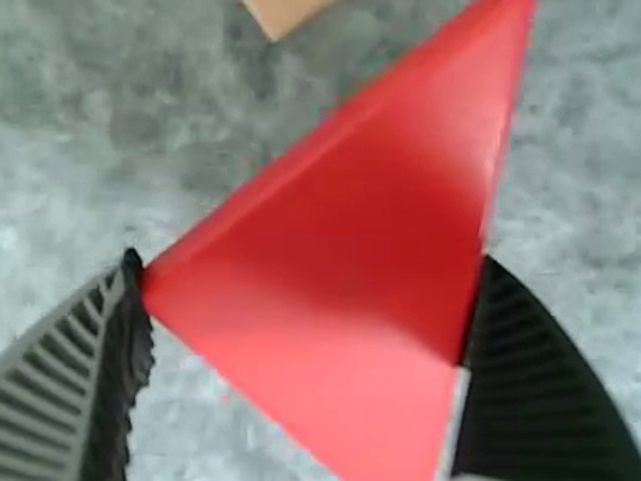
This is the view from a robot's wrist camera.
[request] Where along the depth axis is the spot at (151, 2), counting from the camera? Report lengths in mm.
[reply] 122
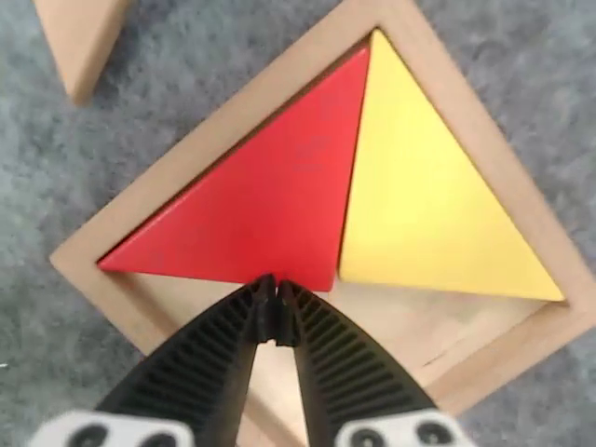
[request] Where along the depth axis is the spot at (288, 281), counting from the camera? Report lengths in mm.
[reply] 126
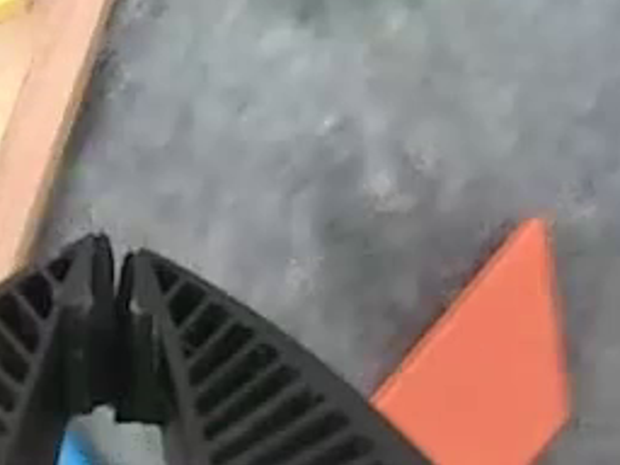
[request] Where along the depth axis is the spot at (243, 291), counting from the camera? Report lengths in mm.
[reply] 198
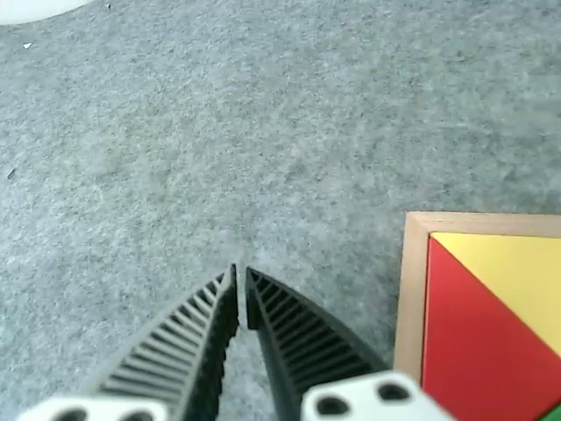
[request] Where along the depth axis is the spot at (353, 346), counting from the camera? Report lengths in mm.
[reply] 88
